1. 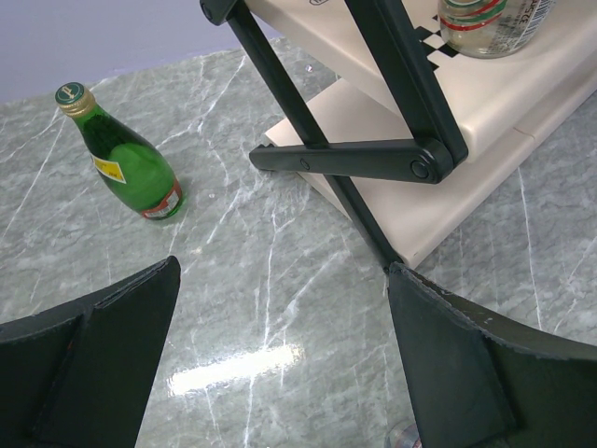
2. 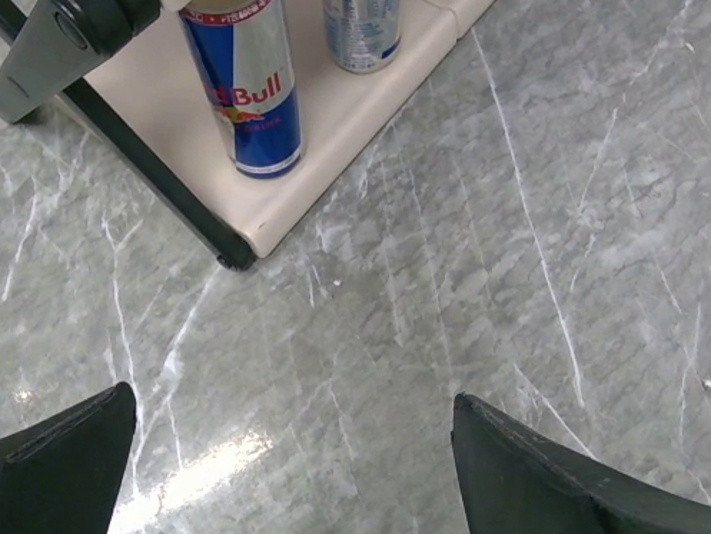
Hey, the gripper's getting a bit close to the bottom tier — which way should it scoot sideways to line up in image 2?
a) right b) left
b

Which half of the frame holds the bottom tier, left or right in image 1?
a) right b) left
a

